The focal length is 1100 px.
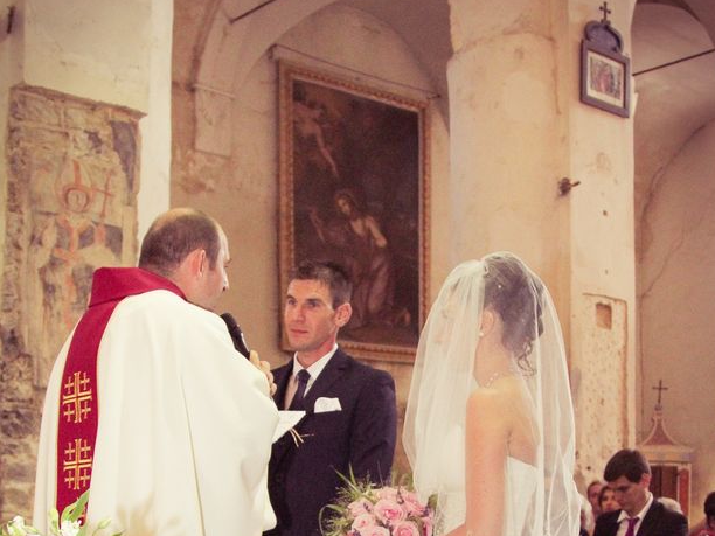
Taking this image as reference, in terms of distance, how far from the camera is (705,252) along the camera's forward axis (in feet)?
54.6

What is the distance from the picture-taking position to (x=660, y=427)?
620 inches

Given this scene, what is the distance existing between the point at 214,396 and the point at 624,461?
3.29m

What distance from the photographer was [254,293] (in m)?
12.8

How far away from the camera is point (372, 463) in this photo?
4.03m

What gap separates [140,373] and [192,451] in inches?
10.8

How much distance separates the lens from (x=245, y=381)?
3273 mm

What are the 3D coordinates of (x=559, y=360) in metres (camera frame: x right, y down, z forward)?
(0.66, 0.30, 3.63)

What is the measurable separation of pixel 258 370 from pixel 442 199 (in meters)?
11.6

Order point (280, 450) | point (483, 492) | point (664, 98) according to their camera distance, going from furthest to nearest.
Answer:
1. point (664, 98)
2. point (280, 450)
3. point (483, 492)

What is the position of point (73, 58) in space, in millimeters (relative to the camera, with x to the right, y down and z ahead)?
(-1189, -874, 4609)

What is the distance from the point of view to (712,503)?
6.64 m

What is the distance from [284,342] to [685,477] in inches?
250

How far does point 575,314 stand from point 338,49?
22.0 feet

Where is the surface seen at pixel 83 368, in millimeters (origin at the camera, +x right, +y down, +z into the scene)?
(-844, 310, 3398)

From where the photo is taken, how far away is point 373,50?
1443cm

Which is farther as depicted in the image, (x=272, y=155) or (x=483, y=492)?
(x=272, y=155)

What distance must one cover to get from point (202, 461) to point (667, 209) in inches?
590

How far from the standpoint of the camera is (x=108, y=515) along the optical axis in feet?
10.1

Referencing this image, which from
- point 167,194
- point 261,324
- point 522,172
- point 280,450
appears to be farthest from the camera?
point 261,324

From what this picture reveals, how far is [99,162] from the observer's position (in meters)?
4.66

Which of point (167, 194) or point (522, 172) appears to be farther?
point (522, 172)

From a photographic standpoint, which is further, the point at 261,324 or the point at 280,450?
the point at 261,324
